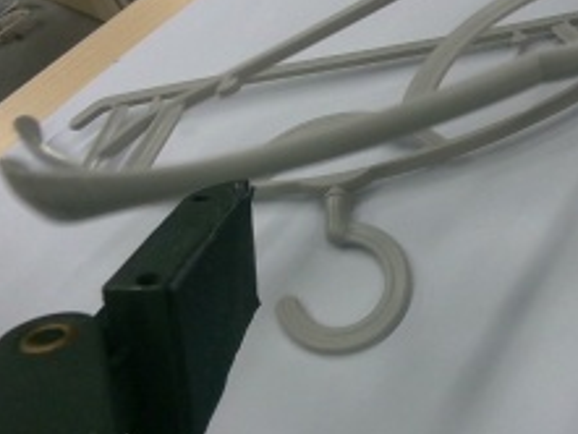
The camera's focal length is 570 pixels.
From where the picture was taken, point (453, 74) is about 32.2 cm away.
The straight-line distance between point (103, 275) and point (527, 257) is 21.7 cm.
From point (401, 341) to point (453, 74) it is 16.6 cm.
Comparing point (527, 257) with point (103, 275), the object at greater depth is point (103, 275).
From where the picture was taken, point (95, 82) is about 43.1 cm away.
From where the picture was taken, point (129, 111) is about 38.4 cm away.
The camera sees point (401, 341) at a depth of 24.3 cm.
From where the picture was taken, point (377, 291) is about 26.0 cm away.
